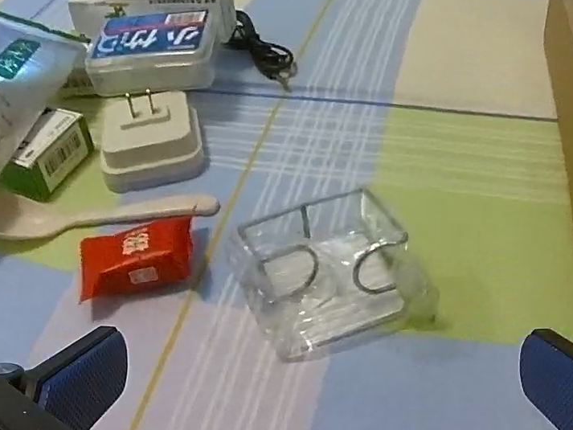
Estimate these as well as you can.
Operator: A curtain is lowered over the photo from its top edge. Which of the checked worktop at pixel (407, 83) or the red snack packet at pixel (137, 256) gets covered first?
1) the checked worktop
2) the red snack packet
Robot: 1
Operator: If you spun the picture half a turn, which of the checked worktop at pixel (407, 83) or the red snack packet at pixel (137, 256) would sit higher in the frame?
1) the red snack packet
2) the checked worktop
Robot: 1
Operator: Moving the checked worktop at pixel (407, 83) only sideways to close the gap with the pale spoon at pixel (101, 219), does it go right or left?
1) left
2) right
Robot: 1
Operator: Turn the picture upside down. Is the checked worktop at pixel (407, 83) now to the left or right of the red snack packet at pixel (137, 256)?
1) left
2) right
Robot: 1
